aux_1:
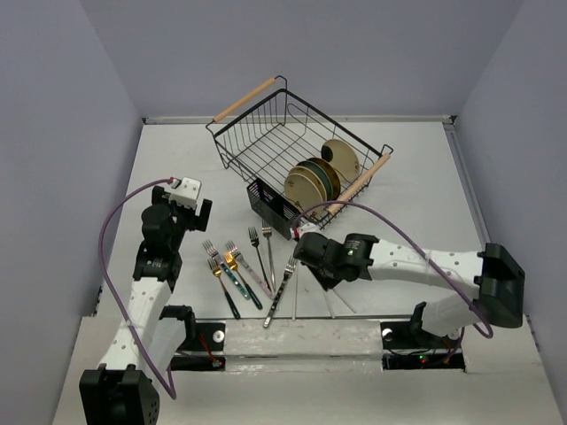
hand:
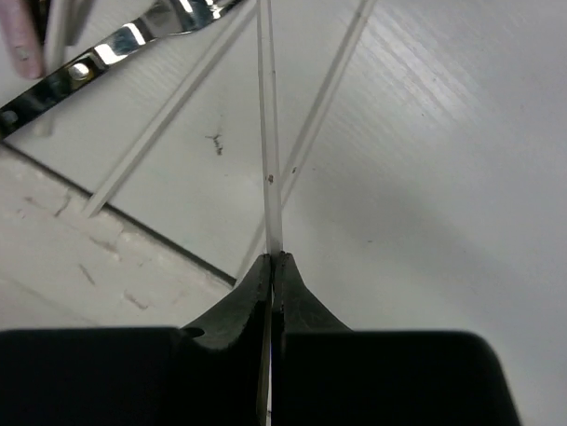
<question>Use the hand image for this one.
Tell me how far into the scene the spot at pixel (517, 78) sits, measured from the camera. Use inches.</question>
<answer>7.7 inches, roughly.</answer>
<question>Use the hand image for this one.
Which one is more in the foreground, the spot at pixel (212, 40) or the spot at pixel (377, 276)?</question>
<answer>I'd say the spot at pixel (212, 40).</answer>
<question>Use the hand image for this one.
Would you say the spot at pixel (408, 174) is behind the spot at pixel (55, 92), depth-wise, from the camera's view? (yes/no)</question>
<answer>Yes.</answer>
